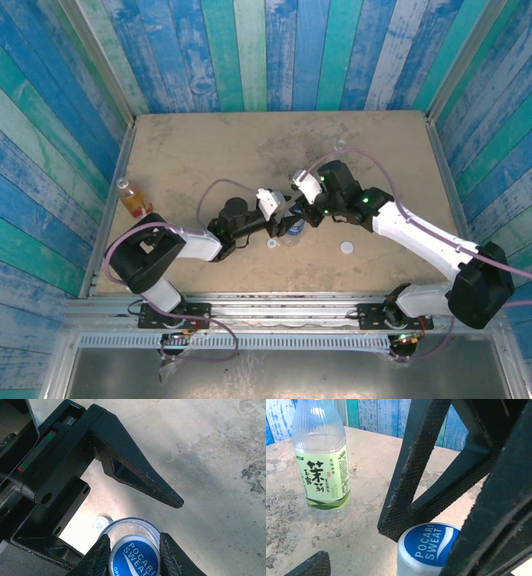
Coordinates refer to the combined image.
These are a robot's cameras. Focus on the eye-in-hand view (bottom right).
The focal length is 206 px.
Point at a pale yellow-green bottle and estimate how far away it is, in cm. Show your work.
Pixel: (321, 442)
Edges: (292, 443), (345, 438)
Apparent size = √((345 - 292)² + (443 - 438)²) = 53 px
True size ≈ 6.4 cm
Depth = focal length × true size / apparent size = 206 × 6.4 / 53 = 24.9 cm
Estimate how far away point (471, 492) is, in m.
0.407
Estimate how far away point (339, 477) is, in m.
0.273
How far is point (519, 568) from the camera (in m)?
0.264
